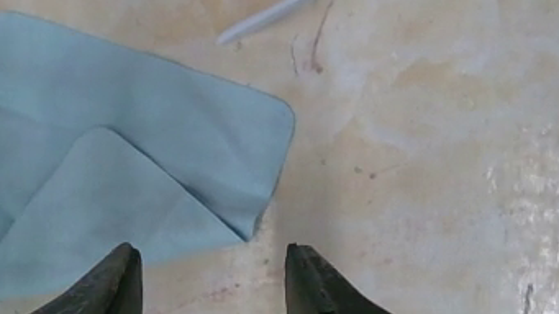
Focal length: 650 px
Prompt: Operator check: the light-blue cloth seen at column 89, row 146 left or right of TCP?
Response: Left!

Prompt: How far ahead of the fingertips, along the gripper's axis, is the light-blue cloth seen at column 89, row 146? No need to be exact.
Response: Looks like 9 centimeters.

